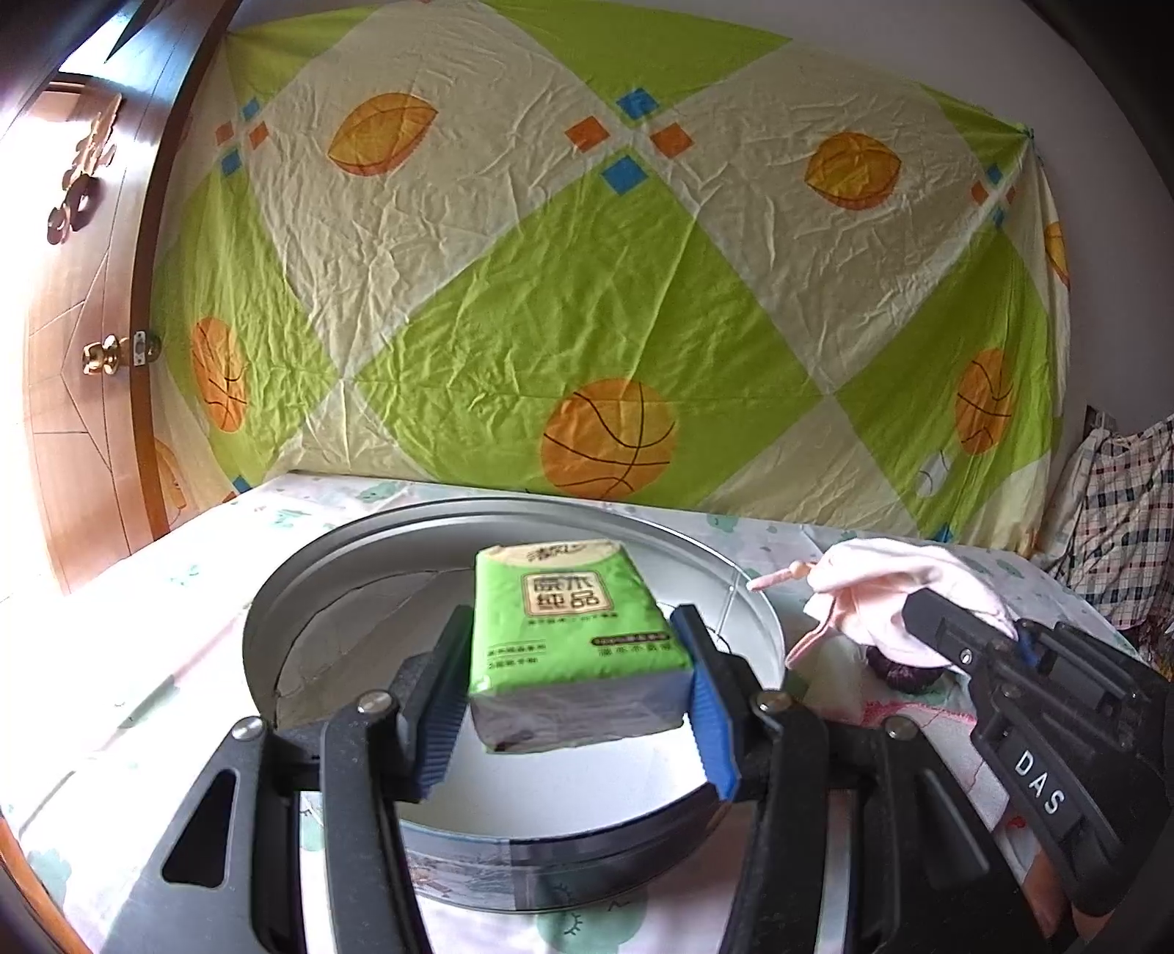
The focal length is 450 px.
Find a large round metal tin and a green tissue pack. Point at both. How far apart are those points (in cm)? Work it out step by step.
Large round metal tin: pixel (519, 809), depth ≈ 15.7 cm
Green tissue pack: pixel (577, 654), depth ≈ 9.2 cm
Offset in the image plane ≈ 10.1 cm
Depth offset = 15.7 - 9.2 = 6.5 cm
Straight-line distance = √(offset in the image plane² + depth offset²) = √(10.1² + 6.5²) = 12.0 cm
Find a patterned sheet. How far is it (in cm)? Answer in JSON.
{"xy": [544, 246], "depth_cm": 40.6}
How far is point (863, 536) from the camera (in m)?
0.493
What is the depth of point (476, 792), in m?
0.163
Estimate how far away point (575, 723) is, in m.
0.092
